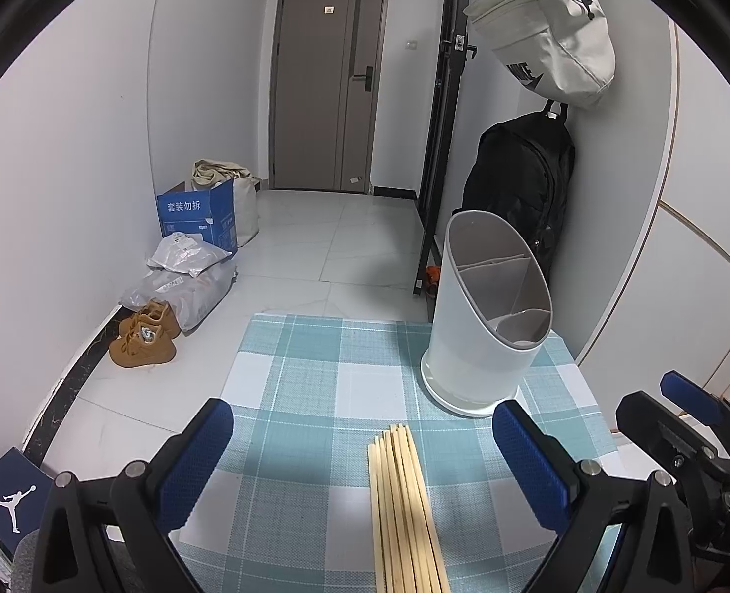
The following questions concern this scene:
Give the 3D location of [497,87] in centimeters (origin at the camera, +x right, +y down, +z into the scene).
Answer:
(42.5, -68.3, 75.0)

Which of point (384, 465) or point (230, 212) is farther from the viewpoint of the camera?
point (230, 212)

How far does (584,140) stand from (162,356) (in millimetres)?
1191

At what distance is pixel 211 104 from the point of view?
4.365 ft

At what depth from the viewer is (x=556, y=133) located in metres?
0.40

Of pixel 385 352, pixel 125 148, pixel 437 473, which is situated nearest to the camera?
pixel 437 473

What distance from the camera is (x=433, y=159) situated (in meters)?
2.00

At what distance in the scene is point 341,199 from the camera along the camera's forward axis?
91.30 inches

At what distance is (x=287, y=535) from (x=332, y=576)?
47 millimetres

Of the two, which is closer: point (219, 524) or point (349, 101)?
point (219, 524)

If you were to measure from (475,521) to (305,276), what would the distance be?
3.951ft

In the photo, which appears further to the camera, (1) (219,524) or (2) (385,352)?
(2) (385,352)

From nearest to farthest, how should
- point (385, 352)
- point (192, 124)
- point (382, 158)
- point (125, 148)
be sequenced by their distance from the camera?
point (385, 352) < point (125, 148) < point (192, 124) < point (382, 158)

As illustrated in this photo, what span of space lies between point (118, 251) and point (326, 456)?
1.13 metres

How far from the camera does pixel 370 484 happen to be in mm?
218

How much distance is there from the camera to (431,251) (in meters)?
1.50

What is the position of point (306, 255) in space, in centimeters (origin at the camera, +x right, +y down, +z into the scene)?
(-28.2, -20.1, 146.6)

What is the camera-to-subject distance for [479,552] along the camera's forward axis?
6.52 inches

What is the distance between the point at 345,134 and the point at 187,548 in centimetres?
253.4

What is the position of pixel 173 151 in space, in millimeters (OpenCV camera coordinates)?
(-885, -699, 1115)

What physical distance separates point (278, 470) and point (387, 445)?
9.9 centimetres

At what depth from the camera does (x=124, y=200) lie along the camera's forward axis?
2.789 feet

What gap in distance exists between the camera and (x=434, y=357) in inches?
11.27
